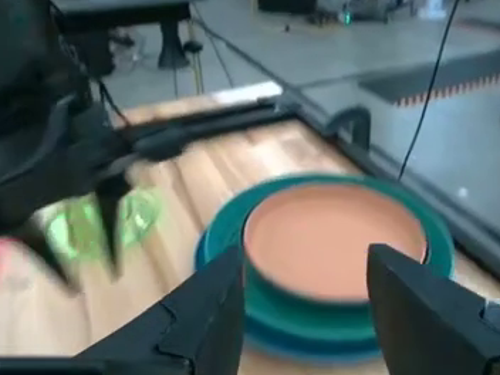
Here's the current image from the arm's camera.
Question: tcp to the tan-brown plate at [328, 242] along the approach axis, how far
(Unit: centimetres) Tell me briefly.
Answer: 35.0 centimetres more.

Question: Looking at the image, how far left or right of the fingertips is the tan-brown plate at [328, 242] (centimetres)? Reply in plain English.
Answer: 5.4 centimetres to the right to line up with the tan-brown plate at [328, 242].

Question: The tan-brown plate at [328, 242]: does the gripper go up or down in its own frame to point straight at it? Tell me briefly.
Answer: Move the gripper down.

